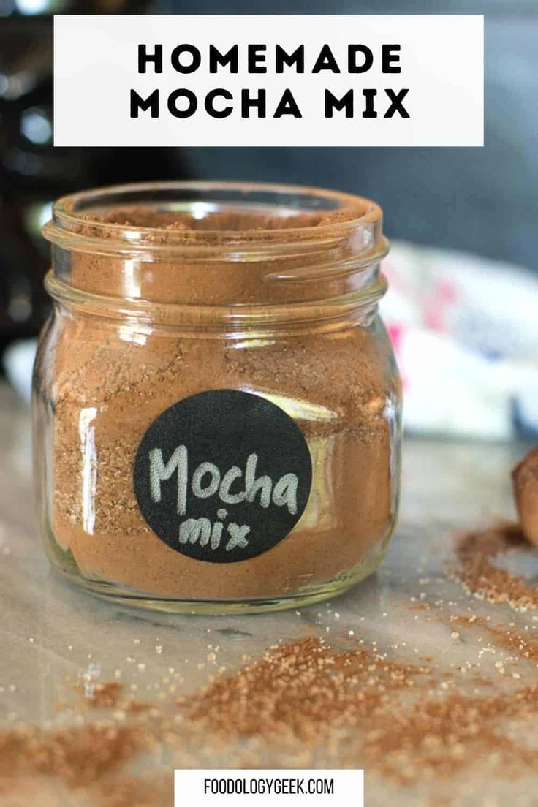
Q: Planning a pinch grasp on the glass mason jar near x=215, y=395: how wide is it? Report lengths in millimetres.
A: ~75 mm.
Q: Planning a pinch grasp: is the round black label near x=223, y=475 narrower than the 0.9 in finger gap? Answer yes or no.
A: No.
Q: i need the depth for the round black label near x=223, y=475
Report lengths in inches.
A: ~13.9 in.
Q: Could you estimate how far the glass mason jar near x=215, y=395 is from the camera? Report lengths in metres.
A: ~0.349 m.
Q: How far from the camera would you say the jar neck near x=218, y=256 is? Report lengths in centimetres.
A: ~34.5 cm.
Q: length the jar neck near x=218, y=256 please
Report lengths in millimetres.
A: ~68 mm.
